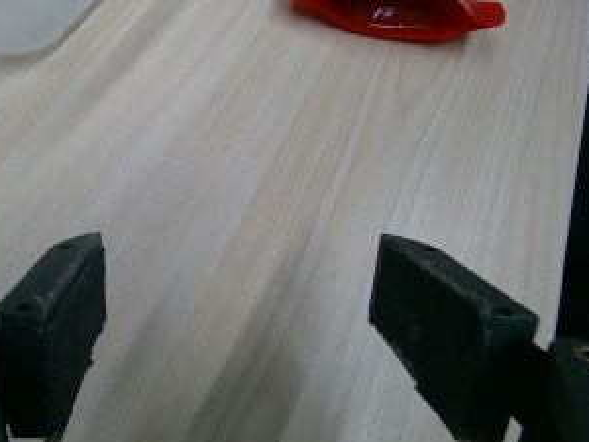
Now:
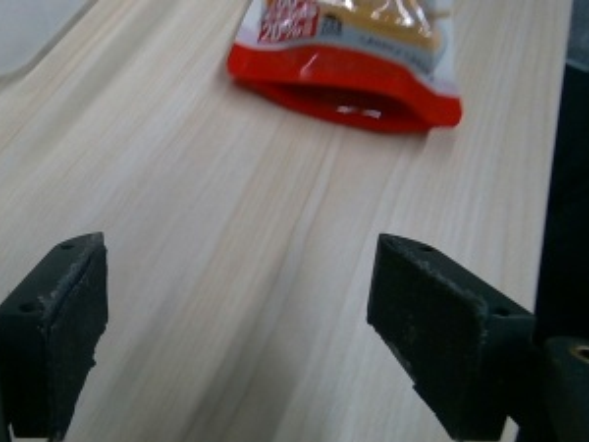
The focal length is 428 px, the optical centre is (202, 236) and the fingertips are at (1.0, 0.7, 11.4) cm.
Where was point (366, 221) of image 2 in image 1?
[390, 200]
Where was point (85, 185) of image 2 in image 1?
[112, 161]
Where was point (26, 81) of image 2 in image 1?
[54, 57]
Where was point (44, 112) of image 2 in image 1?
[72, 88]
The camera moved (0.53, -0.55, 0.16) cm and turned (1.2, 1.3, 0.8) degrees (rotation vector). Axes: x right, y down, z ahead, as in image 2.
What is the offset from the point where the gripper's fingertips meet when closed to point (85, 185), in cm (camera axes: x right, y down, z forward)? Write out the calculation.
Same point in image 1: (112, 161)
Lens distortion: small
With the camera's turn undone = (112, 161) rotated by (-1.2, -1.3, -0.8) degrees = (101, 171)
Parallax in x = 101 − 85 = 16 px
Pixels from centre = 101 − 202 = -101 px
Depth = (focal length × move right − pixels from centre × move ahead) ÷ parallax = (428 × 0.53 − (-101) × 0.16) ÷ 16 = (226.84 − (-16.16)) ÷ 16 = 243 ÷ 16 = 15.2 cm
Right of the camera = (x − centre x) × depth ÷ focal length = (85 − 202) × 15.2 ÷ 428 = -4.2 cm
Down from the camera = (y − centre y) × depth ÷ focal length = (185 − 236) × 15.2 ÷ 428 = -1.8 cm
Offset = (right, down, depth) − fingertips = (-4.2, -1.8, 15.2) − (1.0, 0.7, 11.4) = (-5.2, -2.5, 3.8) cm
Is that point where the fingertips would close? no
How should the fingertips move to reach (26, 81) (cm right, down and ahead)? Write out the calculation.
Same point in image 1: (54, 57)
Lens distortion: small
With the camera's turn undone = (54, 57) rotated by (-1.2, -1.3, -0.8) degrees = (42, 68)
Parallax in x = 42 − 26 = 16 px
Pixels from centre = 42 − 202 = -160 px
Depth = (focal length × move right − pixels from centre × move ahead) ÷ parallax = (428 × 0.53 − (-160) × 0.16) ÷ 16 = (226.84 − (-25.6)) ÷ 16 = 252.44 ÷ 16 = 15.8 cm
Right of the camera = (x − centre x) × depth ÷ focal length = (26 − 202) × 15.8 ÷ 428 = -6.5 cm
Down from the camera = (y − centre y) × depth ÷ focal length = (81 − 236) × 15.8 ÷ 428 = -5.7 cm
Offset = (right, down, depth) − fingertips = (-6.5, -5.7, 15.8) − (1.0, 0.7, 11.4) = (-7.5, -6.4, 4.4) cm
Is that point where the fingertips would close? no
